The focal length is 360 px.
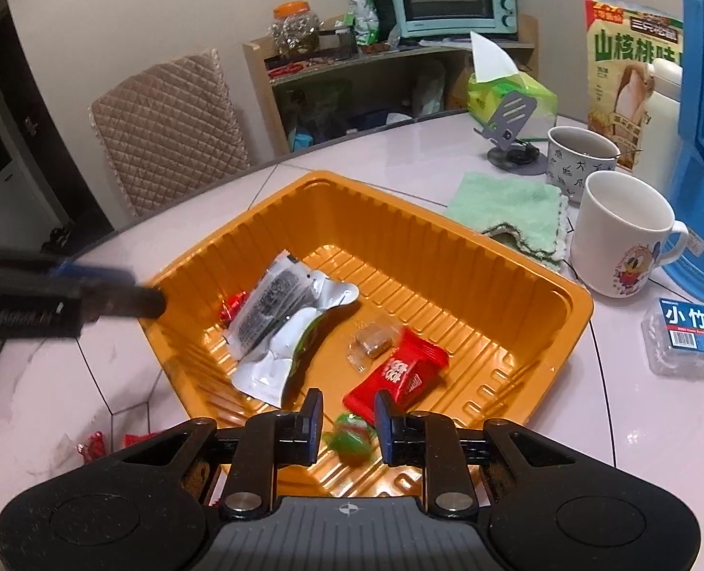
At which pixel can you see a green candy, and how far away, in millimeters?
(351, 436), 199 millimeters

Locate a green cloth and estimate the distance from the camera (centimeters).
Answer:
(513, 209), 31.7 centimeters

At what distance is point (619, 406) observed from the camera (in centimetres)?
19.3

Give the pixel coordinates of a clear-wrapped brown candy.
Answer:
(373, 344)

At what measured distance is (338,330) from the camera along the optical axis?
11.09 inches

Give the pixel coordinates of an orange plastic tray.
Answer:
[449, 248]

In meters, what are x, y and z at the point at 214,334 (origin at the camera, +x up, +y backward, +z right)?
(-0.042, -0.299, -0.122)

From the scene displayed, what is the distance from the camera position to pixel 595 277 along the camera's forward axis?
0.816ft

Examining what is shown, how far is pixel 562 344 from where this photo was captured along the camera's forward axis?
167 mm

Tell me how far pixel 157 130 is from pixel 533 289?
1.087 m

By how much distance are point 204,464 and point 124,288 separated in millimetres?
124

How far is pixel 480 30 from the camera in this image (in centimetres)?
89.6

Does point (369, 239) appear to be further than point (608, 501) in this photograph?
Yes

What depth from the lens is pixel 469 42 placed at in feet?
2.842

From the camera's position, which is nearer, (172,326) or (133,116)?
(172,326)

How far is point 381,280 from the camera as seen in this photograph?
1.024 ft

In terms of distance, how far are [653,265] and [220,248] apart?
0.366 meters

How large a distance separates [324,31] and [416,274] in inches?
34.14

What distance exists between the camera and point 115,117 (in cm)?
81.6

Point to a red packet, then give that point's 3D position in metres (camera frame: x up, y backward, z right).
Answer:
[399,370], at (-0.052, -0.215, 0.029)

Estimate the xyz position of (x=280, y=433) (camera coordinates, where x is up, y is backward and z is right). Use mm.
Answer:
(-38, -87, -19)

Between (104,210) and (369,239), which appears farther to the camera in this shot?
(104,210)

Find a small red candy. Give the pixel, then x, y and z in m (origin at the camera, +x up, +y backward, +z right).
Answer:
(234, 308), at (-0.018, -0.289, -0.099)
